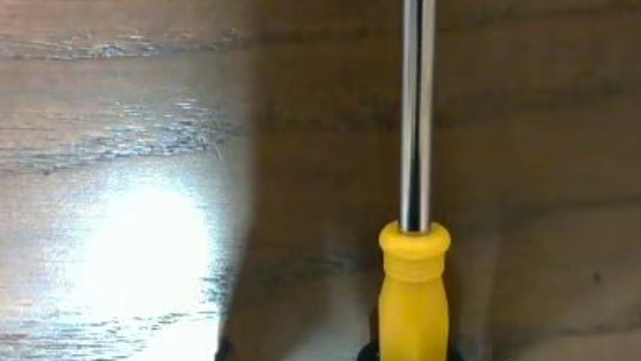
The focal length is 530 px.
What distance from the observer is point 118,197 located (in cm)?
8.9

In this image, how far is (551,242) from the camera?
88mm

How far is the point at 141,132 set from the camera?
0.085 metres

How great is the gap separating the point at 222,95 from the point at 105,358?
0.180ft

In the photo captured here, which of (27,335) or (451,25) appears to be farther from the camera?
(27,335)

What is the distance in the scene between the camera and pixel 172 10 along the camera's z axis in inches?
3.11

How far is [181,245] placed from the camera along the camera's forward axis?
9.1cm

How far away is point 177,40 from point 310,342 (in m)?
0.056

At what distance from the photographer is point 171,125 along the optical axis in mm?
84

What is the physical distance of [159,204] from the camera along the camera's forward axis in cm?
8.9

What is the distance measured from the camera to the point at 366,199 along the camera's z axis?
8.7 cm

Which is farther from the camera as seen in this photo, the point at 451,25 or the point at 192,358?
the point at 192,358

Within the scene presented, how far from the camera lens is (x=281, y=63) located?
81 mm

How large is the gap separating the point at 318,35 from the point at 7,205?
0.058 meters

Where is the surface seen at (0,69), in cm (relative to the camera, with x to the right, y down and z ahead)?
(-4.7, -1.6, 8.3)

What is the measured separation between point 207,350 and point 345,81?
55 mm

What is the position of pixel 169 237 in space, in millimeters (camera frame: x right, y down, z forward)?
(-25, 10, 91)

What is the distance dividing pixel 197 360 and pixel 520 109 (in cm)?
7.2

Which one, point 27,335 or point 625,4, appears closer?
point 625,4

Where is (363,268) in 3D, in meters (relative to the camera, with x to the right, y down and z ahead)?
(0.007, 0.015, 0.091)
